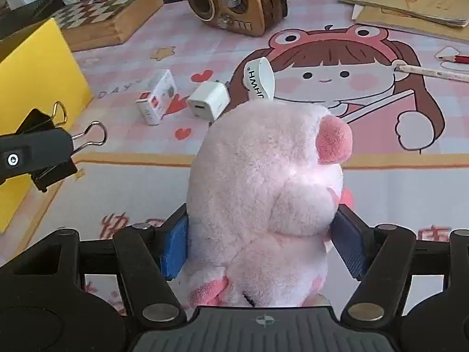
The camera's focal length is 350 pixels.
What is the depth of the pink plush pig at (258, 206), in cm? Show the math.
Actual span ≈ 5.3 cm
Endpoints: (186, 199), (334, 215)
Span in the image = sqrt((334 - 186)^2 + (215 - 199)^2) = 149 px
Distance from the camera = focal length * actual span / span in the image = 350 * 5.3 / 149 = 12.4 cm
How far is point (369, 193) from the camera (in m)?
0.24
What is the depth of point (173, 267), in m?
0.10
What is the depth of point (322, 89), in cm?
33.2
